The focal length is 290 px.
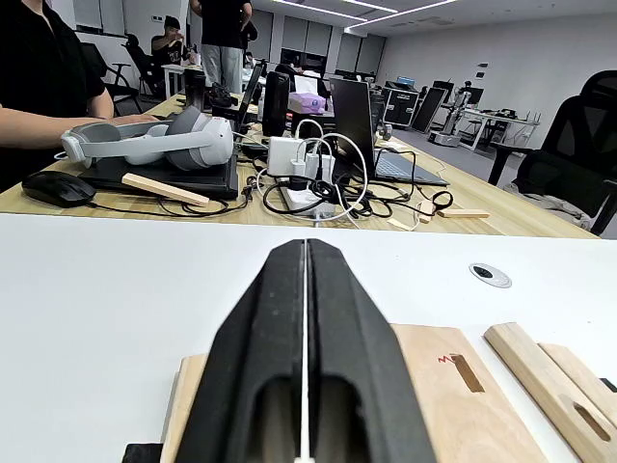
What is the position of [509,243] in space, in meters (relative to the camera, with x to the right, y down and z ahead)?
(0.407, 0.011, 0.588)

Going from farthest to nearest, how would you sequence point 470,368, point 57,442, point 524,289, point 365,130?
1. point 365,130
2. point 524,289
3. point 470,368
4. point 57,442

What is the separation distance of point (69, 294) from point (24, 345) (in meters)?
0.068

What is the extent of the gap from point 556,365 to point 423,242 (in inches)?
10.93

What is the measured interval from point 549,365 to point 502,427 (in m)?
0.113

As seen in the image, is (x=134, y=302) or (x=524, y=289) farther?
(x=524, y=289)

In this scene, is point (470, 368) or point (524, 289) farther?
point (524, 289)

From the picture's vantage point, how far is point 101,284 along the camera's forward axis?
33.0cm

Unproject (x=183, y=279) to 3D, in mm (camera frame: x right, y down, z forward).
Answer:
(-150, 50, 357)

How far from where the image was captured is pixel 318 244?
8.9 cm

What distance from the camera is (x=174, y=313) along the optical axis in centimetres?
30.9

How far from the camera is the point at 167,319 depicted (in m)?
0.300

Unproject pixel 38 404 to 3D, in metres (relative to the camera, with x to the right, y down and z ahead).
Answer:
(-0.198, 0.123, 0.212)

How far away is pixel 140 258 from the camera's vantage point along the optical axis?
38.0cm

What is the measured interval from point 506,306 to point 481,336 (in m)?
0.095

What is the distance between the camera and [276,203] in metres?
0.598

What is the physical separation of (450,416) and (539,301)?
0.994ft

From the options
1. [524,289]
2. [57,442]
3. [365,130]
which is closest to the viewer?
[57,442]

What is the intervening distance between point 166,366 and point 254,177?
52.1 cm

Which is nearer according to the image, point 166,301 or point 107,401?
point 107,401

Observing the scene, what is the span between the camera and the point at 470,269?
472mm

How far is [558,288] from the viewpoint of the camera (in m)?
0.458

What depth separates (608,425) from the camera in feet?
0.777
